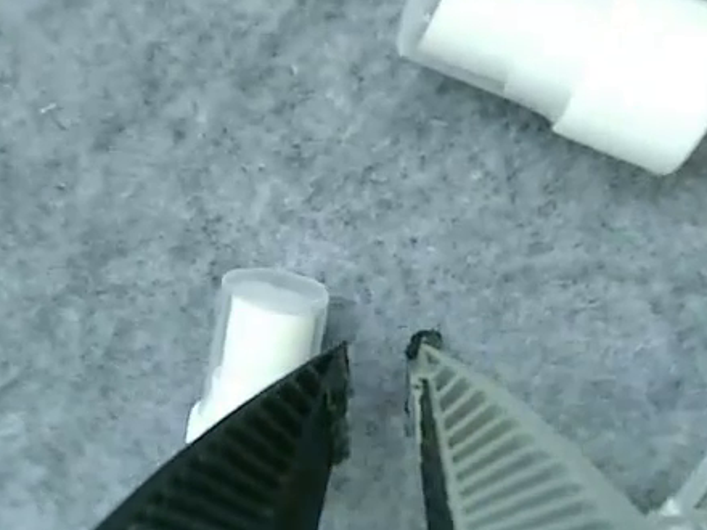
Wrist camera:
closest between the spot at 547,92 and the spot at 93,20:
the spot at 547,92
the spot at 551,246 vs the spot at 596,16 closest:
the spot at 596,16
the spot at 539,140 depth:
113 millimetres
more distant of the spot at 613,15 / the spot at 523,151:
the spot at 523,151
